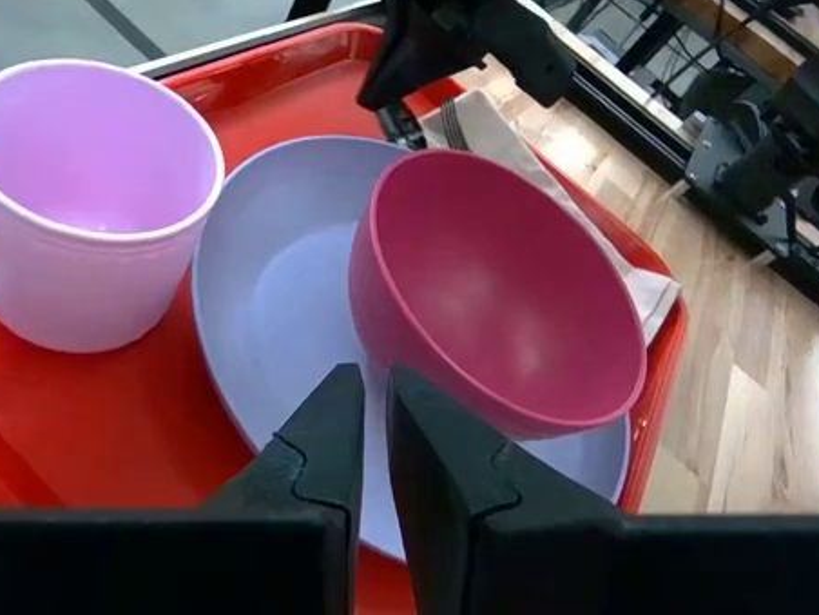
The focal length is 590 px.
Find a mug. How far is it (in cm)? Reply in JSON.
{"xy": [95, 167], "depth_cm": 25.4}
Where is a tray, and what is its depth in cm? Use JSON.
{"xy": [38, 421], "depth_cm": 23.4}
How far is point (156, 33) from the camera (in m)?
1.797
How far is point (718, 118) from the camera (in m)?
0.705
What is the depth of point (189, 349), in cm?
27.9
